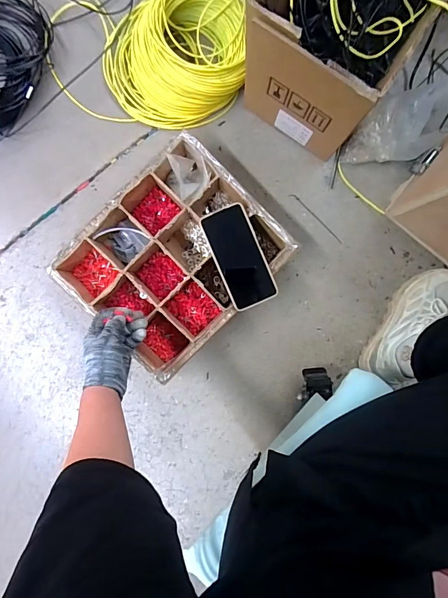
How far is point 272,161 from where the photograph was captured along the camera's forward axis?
0.71 meters

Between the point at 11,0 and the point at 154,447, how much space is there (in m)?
0.87

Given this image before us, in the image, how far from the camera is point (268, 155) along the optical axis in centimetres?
71.1

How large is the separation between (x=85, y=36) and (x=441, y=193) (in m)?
0.69

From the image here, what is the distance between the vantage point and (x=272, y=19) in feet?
1.53

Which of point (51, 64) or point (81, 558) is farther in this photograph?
point (51, 64)

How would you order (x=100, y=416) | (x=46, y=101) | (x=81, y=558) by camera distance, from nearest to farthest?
(x=81, y=558), (x=100, y=416), (x=46, y=101)

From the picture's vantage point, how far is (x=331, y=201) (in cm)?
71.7

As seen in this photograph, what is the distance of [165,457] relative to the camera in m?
0.72

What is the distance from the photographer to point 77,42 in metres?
0.70

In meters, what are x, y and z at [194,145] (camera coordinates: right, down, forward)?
(-0.048, -0.254, 0.614)

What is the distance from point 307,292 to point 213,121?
0.37 meters

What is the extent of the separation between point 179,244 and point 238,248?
13.7 centimetres

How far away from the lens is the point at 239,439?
72.5 centimetres

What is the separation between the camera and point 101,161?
0.71 m

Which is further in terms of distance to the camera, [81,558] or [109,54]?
[109,54]

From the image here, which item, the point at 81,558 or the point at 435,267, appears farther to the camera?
the point at 435,267

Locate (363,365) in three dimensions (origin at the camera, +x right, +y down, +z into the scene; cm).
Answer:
(26.6, 12.8, 70.9)

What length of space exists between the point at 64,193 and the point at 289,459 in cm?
62.4

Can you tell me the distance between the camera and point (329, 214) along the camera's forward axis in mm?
717

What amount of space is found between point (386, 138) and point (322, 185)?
132mm

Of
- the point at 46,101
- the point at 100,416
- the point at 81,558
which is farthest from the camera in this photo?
the point at 46,101

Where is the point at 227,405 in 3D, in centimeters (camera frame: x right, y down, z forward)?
(0.6, 20.8, 72.6)
